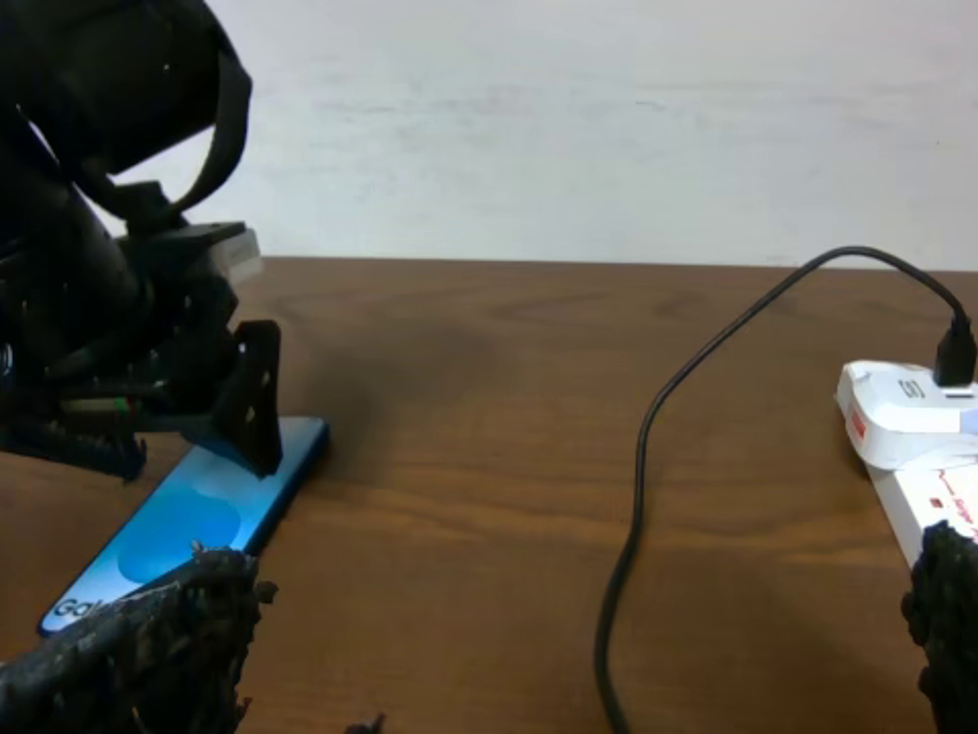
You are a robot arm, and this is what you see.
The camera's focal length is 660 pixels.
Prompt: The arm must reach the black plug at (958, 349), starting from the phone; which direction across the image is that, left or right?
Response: Right

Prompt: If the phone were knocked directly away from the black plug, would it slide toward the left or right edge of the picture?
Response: Left

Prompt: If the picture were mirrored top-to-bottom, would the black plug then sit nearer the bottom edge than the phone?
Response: Yes

